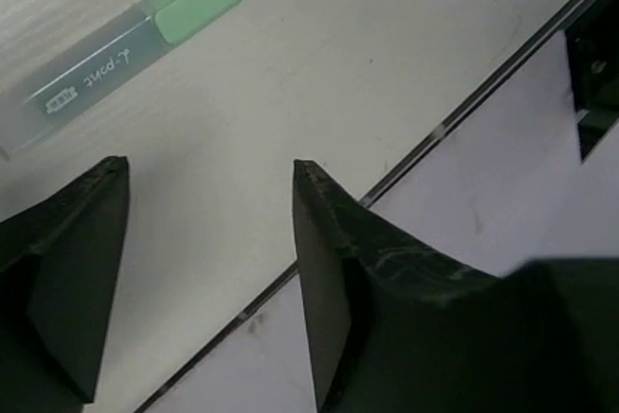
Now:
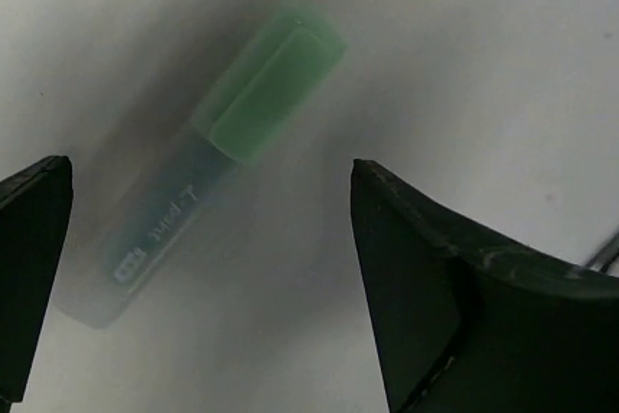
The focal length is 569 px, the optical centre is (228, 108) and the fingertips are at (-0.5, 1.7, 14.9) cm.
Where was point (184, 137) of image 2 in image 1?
[131, 12]
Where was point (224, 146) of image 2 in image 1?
[162, 28]
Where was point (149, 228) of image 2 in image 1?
[86, 74]
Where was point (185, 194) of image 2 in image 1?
[121, 55]
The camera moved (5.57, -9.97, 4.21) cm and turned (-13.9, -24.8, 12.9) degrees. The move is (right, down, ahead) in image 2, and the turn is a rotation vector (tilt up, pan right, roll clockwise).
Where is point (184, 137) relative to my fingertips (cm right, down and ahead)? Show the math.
Match in image 1: (131, 12)
Lens distortion: small
Corrected for the turn = (131, 12) rotated by (13.9, 24.8, -12.9) degrees = (345, -145)
Parallax in y = -145 - 137 = -282 px
Pixels from centre = -145 - 108 = -253 px
Depth = (focal length · move down - pixels from centre · move ahead) / parallax = (569 · (-9.97) - (-253) · 4.21) / (-282) = (-5672.93 - (-1065.13)) / (-282) = -4607.8 / (-282) = 16.3 cm
Right of the camera = (x - centre x) · depth / focal length = (184 - 228) · 16.3 / 569 = -1.3 cm
Down from the camera = (y - centre y) · depth / focal length = (137 - 108) · 16.3 / 569 = 0.8 cm
From the fingertips = (right, down, depth) - fingertips = (-1.3, 0.8, 16.3) - (-0.5, 1.7, 14.9) = (-0.8, -0.9, 1.4) cm
Between the fingers? maybe
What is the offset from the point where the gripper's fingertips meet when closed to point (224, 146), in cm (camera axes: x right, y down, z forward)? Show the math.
Match in image 1: (162, 28)
Lens distortion: small
Corrected for the turn = (162, 28) rotated by (13.9, 24.8, -12.9) degrees = (382, -139)
Parallax in y = -139 - 146 = -285 px
Pixels from centre = -139 - 108 = -247 px
Depth = (focal length · move down - pixels from centre · move ahead) / parallax = (569 · (-9.97) - (-247) · 4.21) / (-285) = (-5672.93 - (-1039.87)) / (-285) = -4633.06 / (-285) = 16.3 cm
Right of the camera = (x - centre x) · depth / focal length = (224 - 228) · 16.3 / 569 = -0.1 cm
Down from the camera = (y - centre y) · depth / focal length = (146 - 108) · 16.3 / 569 = 1.1 cm
From the fingertips = (right, down, depth) - fingertips = (-0.1, 1.1, 16.3) - (-0.5, 1.7, 14.9) = (0.4, -0.6, 1.4) cm
Between the fingers? maybe
